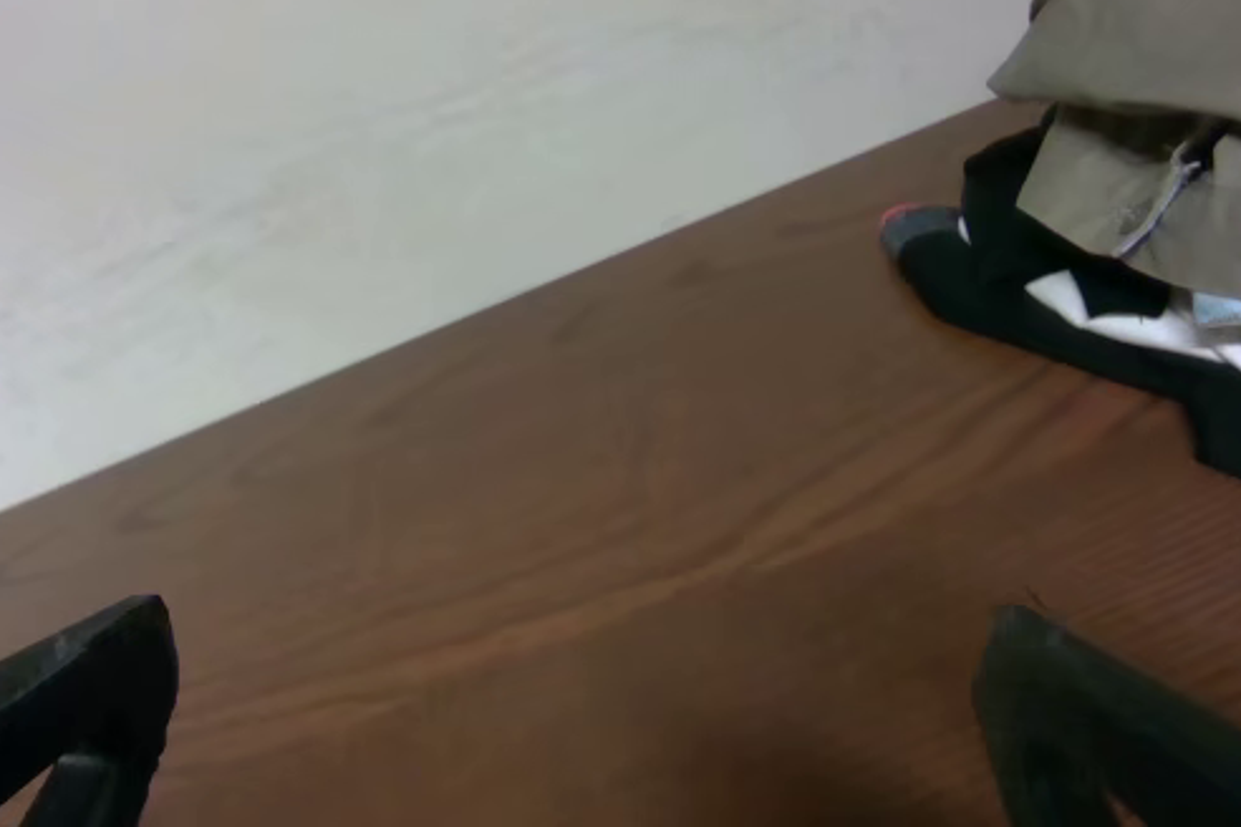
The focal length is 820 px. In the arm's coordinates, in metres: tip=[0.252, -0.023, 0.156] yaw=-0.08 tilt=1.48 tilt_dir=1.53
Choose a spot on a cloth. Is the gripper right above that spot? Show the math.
Cloth: at (1201, 49)
Where the gripper would land: below the image
Gap right in the image ≈ 0.204 m
Gap up in the image ≈ 0.225 m
Image right, in the arm's axes = (cos(yaw), sin(yaw)) = (cos(-0.08), sin(-0.08)) = (0.997, -0.080)
Image up, in the arm's axes = (-sin(yaw), cos(yaw)) = (0.080, 0.997)
Move = gap right · image right + gap up · image up = 0.204 · (0.997, -0.080) + 0.225 · (0.080, 0.997) = (0.221, 0.208) m
Target = tip + move = (0.252, -0.023) + (0.221, 0.208) = (0.473, 0.185) m
Distance to move = √(0.221² + 0.208²) = 0.303 m
Lined up (within 0.02 m)? 0.303 ≥ 0.02, so no
